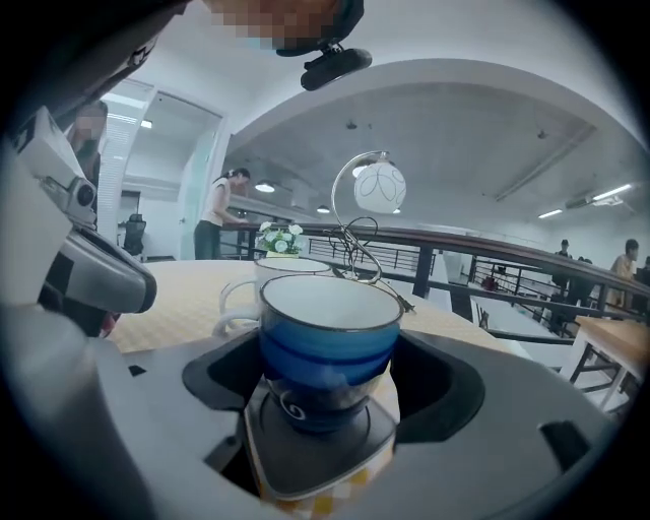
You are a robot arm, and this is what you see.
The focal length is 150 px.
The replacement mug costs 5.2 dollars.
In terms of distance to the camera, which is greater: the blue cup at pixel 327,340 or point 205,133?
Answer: point 205,133
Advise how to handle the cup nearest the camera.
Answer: Grip gently and keep it upright.
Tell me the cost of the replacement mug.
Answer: The replacement mug costs 5.2 dollars.
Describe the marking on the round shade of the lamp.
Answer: The white shade has dark, curved outlines shaped like loops or petals.
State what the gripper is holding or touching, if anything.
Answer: A cup sits between the gripper's jaws, seemingly held by them.
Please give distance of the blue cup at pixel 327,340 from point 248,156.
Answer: Somewhere around 15.7 ft.
